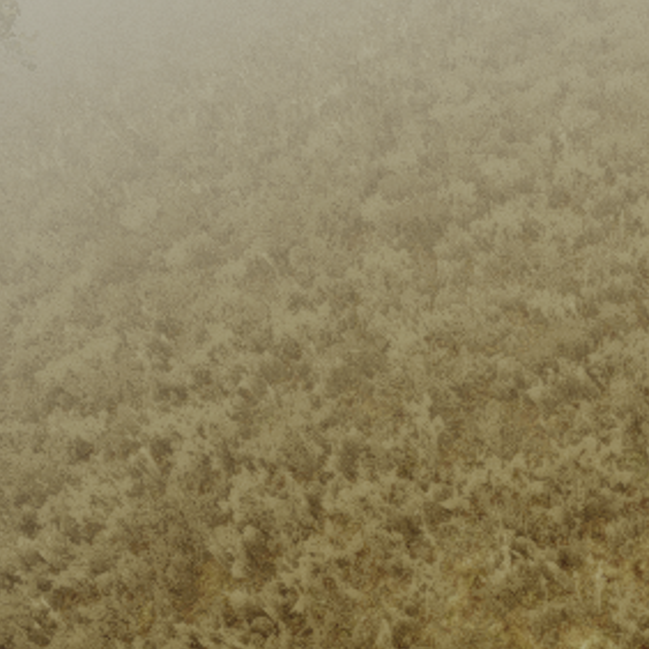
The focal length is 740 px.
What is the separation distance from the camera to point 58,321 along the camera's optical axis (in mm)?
9352

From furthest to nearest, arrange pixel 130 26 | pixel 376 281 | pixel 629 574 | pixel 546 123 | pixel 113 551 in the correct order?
pixel 130 26 → pixel 546 123 → pixel 376 281 → pixel 113 551 → pixel 629 574

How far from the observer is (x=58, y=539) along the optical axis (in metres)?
6.58

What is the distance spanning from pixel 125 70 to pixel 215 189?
8.45m

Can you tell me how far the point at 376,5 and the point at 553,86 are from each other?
20.7 feet

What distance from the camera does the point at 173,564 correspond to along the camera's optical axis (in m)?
5.52

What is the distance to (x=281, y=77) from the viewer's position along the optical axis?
13856 mm

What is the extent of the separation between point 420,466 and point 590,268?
246 centimetres

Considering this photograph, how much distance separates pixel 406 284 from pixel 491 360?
159 cm

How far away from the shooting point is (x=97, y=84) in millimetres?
17524

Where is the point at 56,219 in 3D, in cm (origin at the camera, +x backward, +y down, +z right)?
(-1234, -162, -418)

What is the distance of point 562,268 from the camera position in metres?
7.13

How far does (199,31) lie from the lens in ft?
60.5

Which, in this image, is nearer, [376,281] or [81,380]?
[376,281]

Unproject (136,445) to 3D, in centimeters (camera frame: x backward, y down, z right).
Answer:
(-749, 122, -182)

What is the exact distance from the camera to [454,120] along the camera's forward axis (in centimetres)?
959

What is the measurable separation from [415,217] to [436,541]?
430cm

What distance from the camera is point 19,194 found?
1297cm

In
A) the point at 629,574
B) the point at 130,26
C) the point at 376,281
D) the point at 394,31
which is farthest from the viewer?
the point at 130,26

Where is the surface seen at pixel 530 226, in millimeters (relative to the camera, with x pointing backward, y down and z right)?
(-7491, -994, 2153)

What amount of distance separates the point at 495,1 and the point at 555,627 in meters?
10.1

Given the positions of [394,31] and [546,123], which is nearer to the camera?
[546,123]
